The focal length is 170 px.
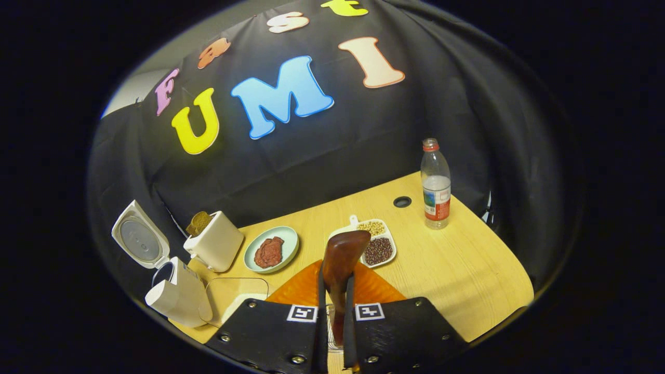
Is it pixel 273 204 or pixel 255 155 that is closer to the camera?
pixel 255 155

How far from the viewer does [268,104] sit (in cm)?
52.2

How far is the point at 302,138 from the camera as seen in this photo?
0.584 meters

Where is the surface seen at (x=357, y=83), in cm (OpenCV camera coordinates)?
(8.8, -43.3, 48.5)

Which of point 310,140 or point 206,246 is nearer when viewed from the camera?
point 206,246

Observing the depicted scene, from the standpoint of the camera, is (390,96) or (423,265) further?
(390,96)

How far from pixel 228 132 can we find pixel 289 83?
0.334m

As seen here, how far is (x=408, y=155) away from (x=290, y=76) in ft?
1.898

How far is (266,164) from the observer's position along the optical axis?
0.626m

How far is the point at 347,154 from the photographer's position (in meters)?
0.610

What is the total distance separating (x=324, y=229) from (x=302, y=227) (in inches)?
3.93

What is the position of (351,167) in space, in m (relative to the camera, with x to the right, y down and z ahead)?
(0.070, -0.095, 0.634)

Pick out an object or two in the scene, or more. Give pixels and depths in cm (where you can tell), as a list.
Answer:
- open cooker (174, 296)
- plate (270, 249): 47.0 cm
- water bottle (436, 185)

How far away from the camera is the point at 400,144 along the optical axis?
0.587 m

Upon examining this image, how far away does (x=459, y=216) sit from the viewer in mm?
316

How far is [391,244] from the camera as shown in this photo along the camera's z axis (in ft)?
1.093

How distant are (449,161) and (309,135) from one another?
554 millimetres

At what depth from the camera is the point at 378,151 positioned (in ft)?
1.981
